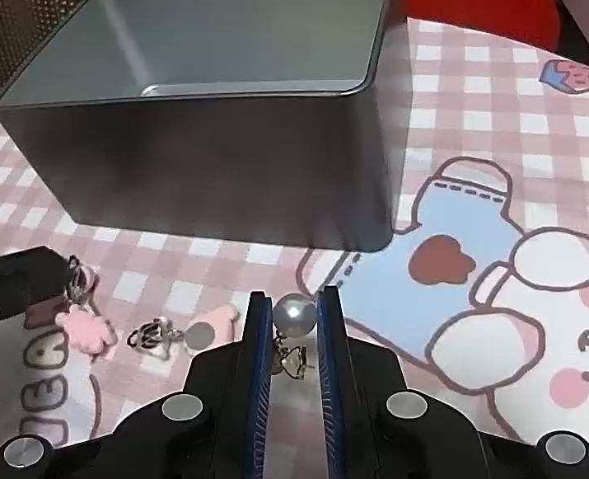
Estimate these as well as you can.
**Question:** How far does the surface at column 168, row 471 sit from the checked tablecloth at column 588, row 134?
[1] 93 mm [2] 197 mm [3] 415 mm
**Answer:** [2] 197 mm

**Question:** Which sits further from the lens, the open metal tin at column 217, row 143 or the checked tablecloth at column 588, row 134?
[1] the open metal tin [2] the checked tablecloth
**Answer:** [2] the checked tablecloth

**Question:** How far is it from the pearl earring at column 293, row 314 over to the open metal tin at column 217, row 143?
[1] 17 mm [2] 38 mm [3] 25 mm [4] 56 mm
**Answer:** [4] 56 mm

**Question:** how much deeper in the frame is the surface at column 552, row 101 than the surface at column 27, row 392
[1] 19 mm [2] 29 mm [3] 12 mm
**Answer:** [2] 29 mm

